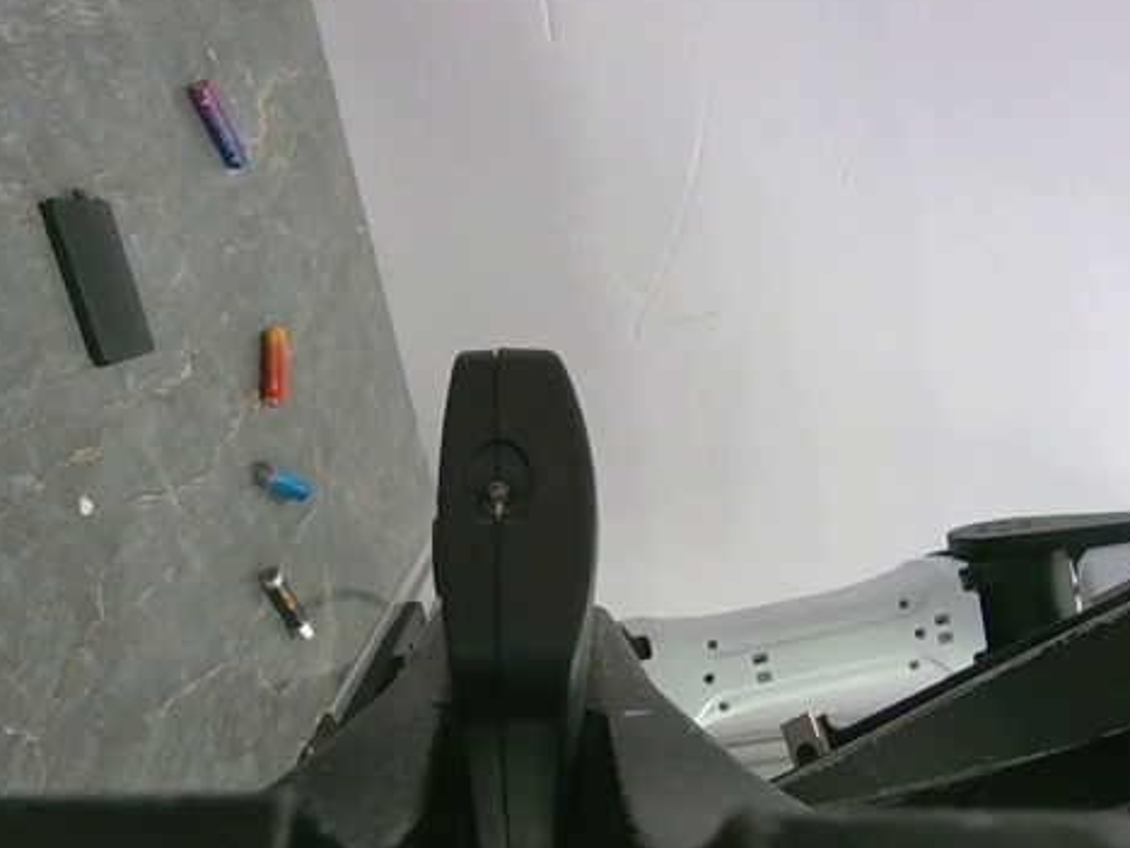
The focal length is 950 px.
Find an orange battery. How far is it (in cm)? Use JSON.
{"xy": [274, 341], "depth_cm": 47.5}
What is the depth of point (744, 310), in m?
0.772
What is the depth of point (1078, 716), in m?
0.168
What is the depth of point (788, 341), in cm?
77.9
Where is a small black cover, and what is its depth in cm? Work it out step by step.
Location: (80, 225)
Edges: (71, 197), (125, 358)
Apparent size = sqrt((125 - 71)**2 + (358 - 197)**2) = 170 px
True size ~ 5.6 cm
Depth = focal length * true size / apparent size = 950 * 5.6 / 170 = 31.3 cm
